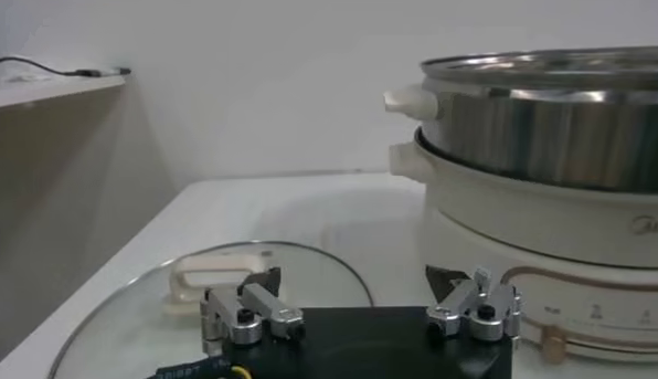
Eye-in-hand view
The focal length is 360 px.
what is distance of the steamer at (564, 148) to the camera
Report lengths in meters.
Answer: 0.225
What is the direct line distance between the steamer at (564, 148) and the lid at (145, 333) (meters)?
Answer: 0.382
How much farther into the scene does the point at (326, 233) lie than the lid at (145, 333) (meters)?
Answer: 0.156
What's the depth of the point at (172, 129) in this frame (meters)?
Answer: 0.700
